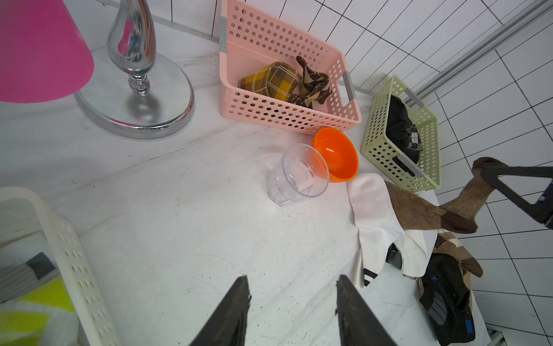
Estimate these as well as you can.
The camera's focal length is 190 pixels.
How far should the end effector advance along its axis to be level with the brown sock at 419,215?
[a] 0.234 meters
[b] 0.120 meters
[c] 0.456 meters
[a] 0.234 meters

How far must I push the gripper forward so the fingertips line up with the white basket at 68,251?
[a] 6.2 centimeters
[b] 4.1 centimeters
[a] 6.2 centimeters

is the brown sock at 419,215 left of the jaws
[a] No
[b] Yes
[a] No

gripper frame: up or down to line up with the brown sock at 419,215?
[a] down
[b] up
[a] down

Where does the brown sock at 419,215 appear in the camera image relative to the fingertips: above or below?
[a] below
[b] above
[b] above

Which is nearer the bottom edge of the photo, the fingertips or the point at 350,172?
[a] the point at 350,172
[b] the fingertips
[b] the fingertips

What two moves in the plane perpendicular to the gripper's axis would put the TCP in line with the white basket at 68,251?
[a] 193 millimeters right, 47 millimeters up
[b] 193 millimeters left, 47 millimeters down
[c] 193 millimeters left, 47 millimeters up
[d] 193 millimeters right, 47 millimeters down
[b] 193 millimeters left, 47 millimeters down

